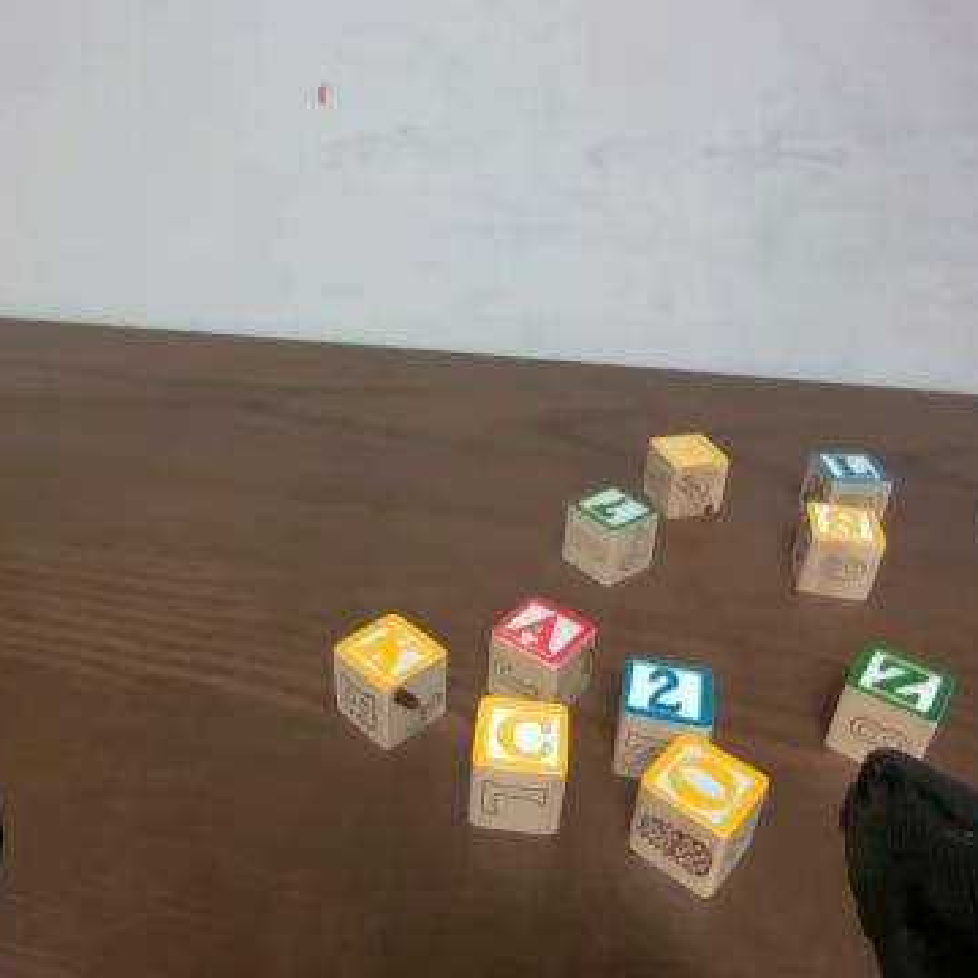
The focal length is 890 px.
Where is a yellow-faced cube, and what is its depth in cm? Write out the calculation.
Location: (392, 666)
Edge pixels: (347, 635), (430, 718)
Apparent span = √((430 − 347)² + (718 − 635)²) = 117 px
Actual span ≈ 4.2 cm
Depth = focal length × actual span / apparent span = 890 × 4.2 / 117 = 31.9 cm
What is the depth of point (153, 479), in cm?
47.5
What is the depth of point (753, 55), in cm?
50.2
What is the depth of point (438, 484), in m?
0.471
